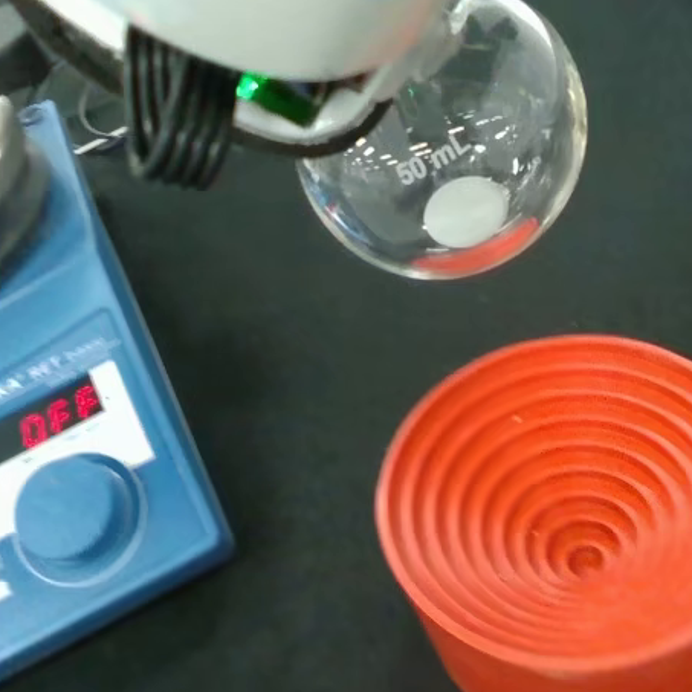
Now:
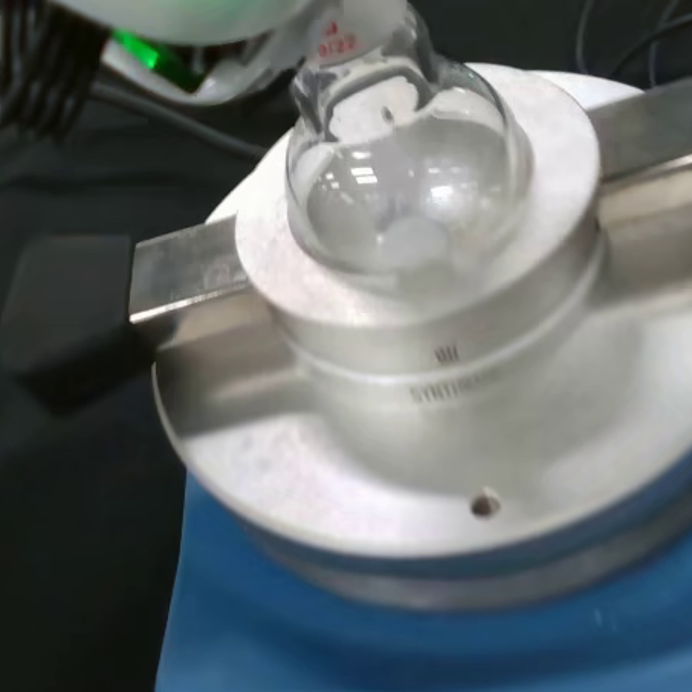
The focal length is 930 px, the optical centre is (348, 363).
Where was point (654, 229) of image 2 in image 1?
out of view
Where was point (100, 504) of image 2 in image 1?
out of view
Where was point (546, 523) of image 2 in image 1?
out of view
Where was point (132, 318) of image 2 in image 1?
out of view
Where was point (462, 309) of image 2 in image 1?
out of view
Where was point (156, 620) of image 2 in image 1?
out of view
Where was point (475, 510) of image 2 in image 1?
out of view
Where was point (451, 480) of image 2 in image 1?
out of view
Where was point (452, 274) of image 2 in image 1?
out of view
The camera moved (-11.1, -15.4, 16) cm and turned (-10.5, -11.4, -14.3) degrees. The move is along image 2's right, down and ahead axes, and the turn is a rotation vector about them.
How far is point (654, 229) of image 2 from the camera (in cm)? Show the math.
Match in image 1: out of view, so can't triangulate
Depth ≈ 20.0 cm
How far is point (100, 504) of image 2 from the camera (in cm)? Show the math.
Match in image 1: out of view, so can't triangulate
Depth ≈ 32.0 cm
